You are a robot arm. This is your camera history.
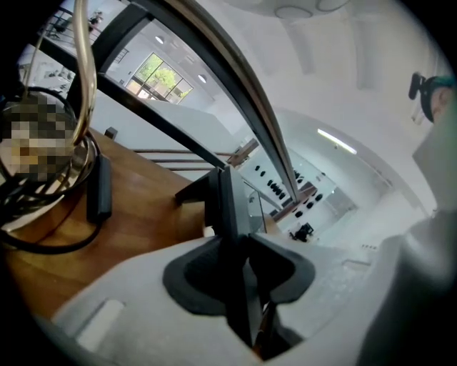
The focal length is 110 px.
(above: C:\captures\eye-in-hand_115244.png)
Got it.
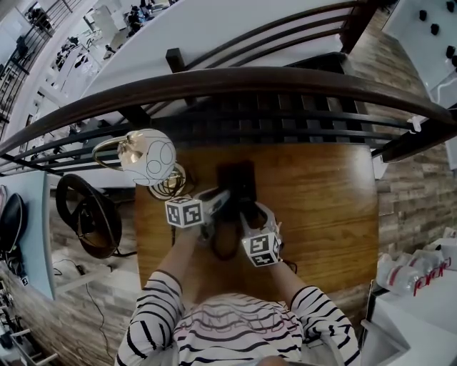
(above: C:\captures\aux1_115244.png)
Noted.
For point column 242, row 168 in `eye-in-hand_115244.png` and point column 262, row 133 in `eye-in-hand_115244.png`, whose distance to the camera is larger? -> Point column 242, row 168 in `eye-in-hand_115244.png`.
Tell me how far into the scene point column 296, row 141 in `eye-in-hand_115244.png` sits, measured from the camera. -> Roughly 3.64 m.
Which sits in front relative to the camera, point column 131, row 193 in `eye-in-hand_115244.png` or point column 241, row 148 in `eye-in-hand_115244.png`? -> Point column 131, row 193 in `eye-in-hand_115244.png`.
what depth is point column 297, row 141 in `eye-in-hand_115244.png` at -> Roughly 3.62 m.
